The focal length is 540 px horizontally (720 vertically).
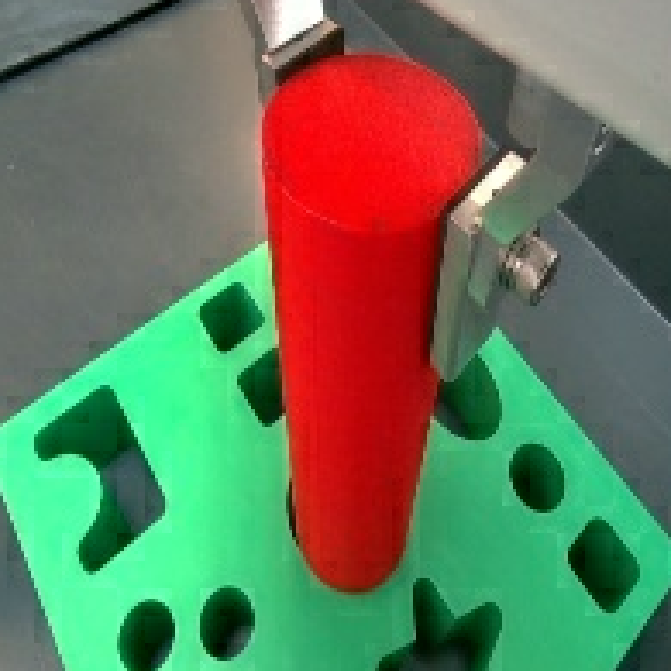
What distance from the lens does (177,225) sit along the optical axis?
37.6cm

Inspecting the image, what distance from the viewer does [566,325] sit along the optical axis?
1.148 ft

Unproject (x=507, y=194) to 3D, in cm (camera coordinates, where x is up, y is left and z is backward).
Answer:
(2.1, -3.4, -10.7)

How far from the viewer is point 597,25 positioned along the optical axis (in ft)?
0.224

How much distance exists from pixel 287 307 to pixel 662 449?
0.279 m

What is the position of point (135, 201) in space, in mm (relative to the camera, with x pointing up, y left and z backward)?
(70, 140, -384)

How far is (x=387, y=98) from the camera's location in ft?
0.427

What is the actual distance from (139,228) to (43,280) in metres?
0.065

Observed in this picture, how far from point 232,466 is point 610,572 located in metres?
0.183

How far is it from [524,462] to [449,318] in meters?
0.165

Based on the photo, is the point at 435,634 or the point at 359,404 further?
the point at 435,634

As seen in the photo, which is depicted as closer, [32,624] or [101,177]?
[32,624]

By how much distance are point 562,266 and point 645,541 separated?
174 mm

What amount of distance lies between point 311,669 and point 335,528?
0.054 metres

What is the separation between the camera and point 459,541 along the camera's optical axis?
0.233 meters

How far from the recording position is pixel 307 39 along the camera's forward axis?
0.143 m

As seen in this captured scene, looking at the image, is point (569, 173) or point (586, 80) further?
point (569, 173)

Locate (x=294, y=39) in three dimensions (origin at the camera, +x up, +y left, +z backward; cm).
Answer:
(5.7, 1.1, -14.2)

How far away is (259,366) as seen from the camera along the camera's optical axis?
0.905 feet

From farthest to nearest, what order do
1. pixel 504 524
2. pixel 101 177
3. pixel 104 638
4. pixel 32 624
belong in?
pixel 101 177, pixel 32 624, pixel 504 524, pixel 104 638

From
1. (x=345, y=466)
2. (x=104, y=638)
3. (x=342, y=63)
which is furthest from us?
(x=104, y=638)

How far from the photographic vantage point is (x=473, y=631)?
24.5cm

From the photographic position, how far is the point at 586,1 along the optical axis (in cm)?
6.8
